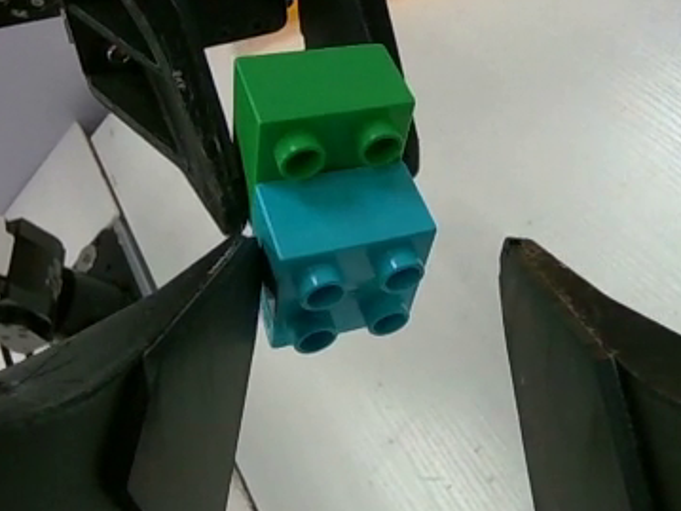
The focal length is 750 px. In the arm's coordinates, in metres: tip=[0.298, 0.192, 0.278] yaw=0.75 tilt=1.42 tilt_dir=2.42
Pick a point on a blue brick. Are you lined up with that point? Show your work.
Blue brick: at (344, 236)
Spot straight below the gripper: (378, 251)
Offset right in the image ≈ 0.002 m
Offset up in the image ≈ -0.002 m
Image right, in the arm's axes = (cos(yaw), sin(yaw)) = (cos(0.75), sin(0.75)) = (0.732, 0.682)
Image up, in the arm's axes = (-sin(yaw), cos(yaw)) = (-0.682, 0.732)
Move = offset right × image right + offset up × image up = 0.002 × (0.732, 0.682) + (-0.002) × (-0.682, 0.732) = (0.003, 0.000) m
Goal = tip + move = (0.298, 0.192) + (0.003, 0.000) = (0.301, 0.192) m
Distance to move = √(0.003² + 0.000²) = 0.003 m
Lined up (within 0.02 m)? 0.003 < 0.02, so yes
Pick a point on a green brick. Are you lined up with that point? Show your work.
Green brick: at (323, 111)
Spot straight below the gripper: (378, 251)
Offset right in the image ≈ 0.005 m, after correcting for the viewing angle (in raw pixels, the point is left of the landing spot)
Offset up in the image ≈ 0.019 m
Image right, in the arm's axes = (cos(yaw), sin(yaw)) = (cos(0.75), sin(0.75)) = (0.732, 0.682)
Image up, in the arm's axes = (-sin(yaw), cos(yaw)) = (-0.682, 0.732)
Move = offset right × image right + offset up × image up = 0.005 × (0.732, 0.682) + 0.019 × (-0.682, 0.732) = (-0.009, 0.017) m
Goal = tip + move = (0.298, 0.192) + (-0.009, 0.017) = (0.289, 0.209) m
Distance to move = √((-0.009)² + 0.017²) = 0.019 m
Lined up (within 0.02 m)? 0.019 < 0.02, so yes
